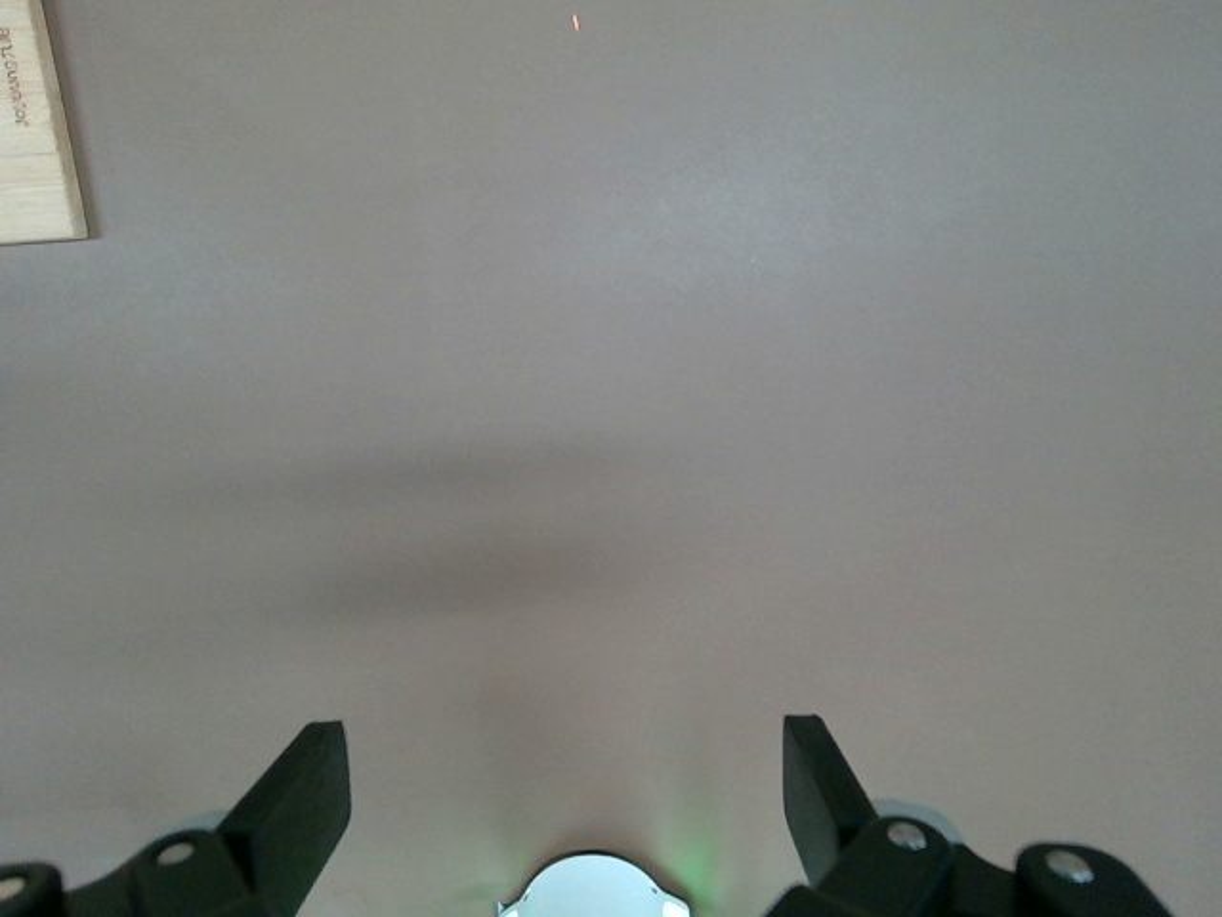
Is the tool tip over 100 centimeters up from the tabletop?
No.
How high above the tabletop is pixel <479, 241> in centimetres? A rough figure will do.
0 centimeters.
